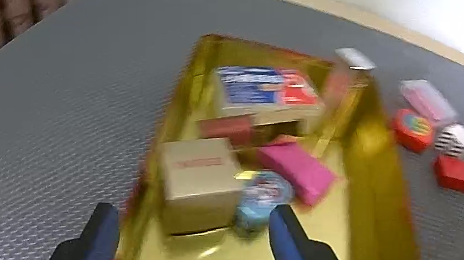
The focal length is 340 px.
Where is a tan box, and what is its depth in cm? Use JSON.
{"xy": [203, 190], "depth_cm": 19.2}
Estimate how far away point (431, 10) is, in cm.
48.7
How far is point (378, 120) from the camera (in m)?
0.261
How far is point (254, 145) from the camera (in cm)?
26.4
